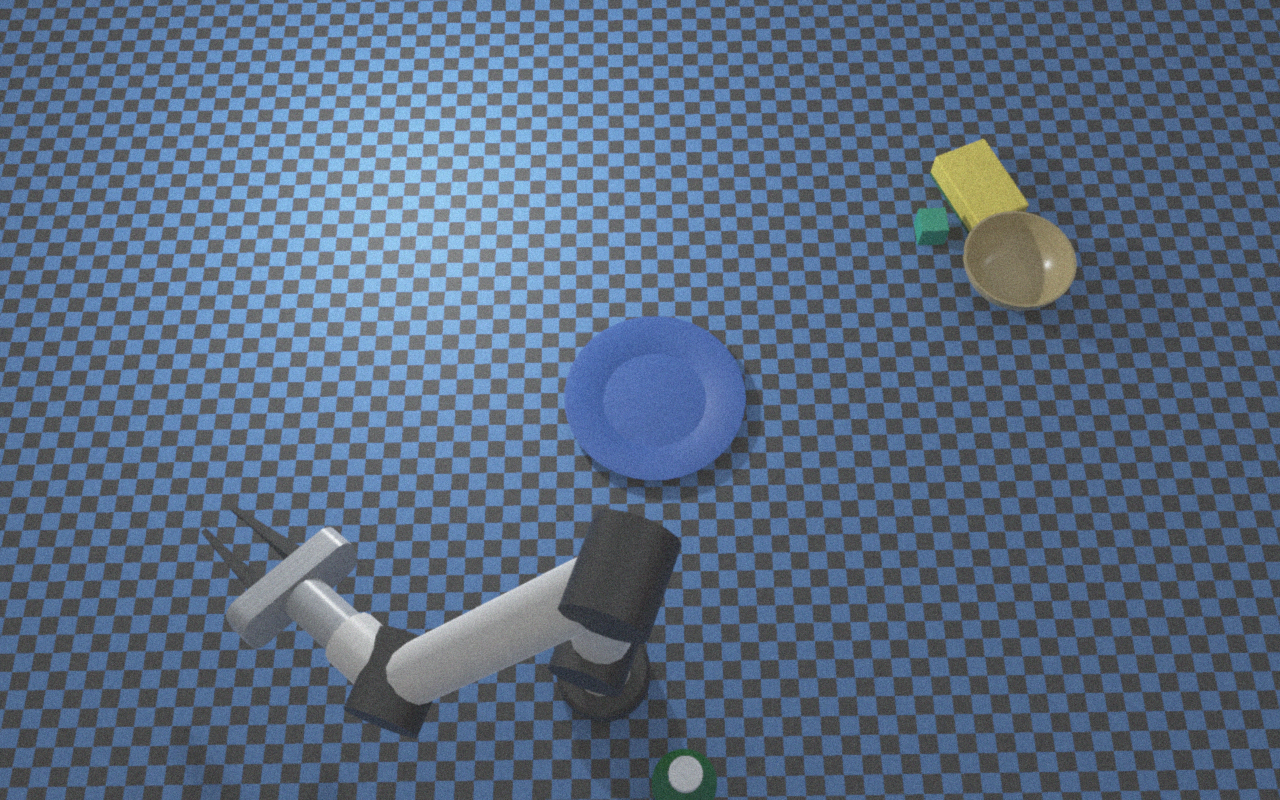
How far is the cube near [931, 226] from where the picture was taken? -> 152 cm or so.
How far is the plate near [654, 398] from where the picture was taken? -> 146 cm or so.
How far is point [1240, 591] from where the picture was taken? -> 136 cm or so.
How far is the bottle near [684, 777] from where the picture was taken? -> 112 cm or so.
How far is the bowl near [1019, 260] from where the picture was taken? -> 153 cm or so.
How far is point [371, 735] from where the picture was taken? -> 131 cm or so.
